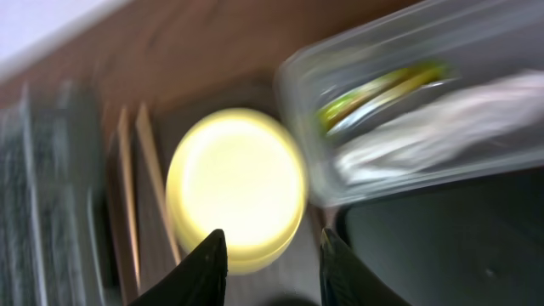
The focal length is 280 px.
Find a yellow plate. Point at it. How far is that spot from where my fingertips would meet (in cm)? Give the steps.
Where the fingertips would meet: at (269, 253), depth ≈ 9.5 cm
Yellow plate: at (236, 188), depth ≈ 35.2 cm
Ahead = object depth - fingertip depth = 35.2 - 9.5 = 25.7 cm
Right of the fingertips ≈ -4.2 cm
Down from the fingertips ≈ 1.2 cm
Straight-line distance = sqrt(ahead^2 + right^2 + down^2) = sqrt(25.7^2 + (-4.2)^2 + 1.2^2) = 26.1 cm
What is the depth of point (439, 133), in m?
0.263
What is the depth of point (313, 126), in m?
0.321
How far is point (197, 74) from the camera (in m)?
0.387
